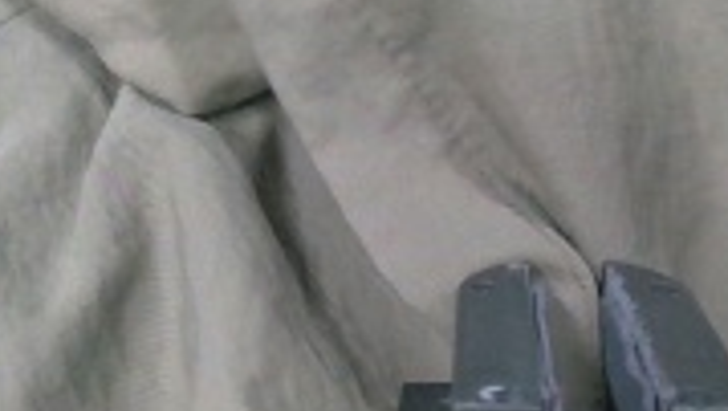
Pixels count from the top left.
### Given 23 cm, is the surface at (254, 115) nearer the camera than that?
Yep.

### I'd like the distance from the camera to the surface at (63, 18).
18 cm.

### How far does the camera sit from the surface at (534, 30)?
11 cm.

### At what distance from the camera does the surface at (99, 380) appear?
14 cm.

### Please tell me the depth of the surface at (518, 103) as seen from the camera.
11 cm.

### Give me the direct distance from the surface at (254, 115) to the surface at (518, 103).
6 cm.

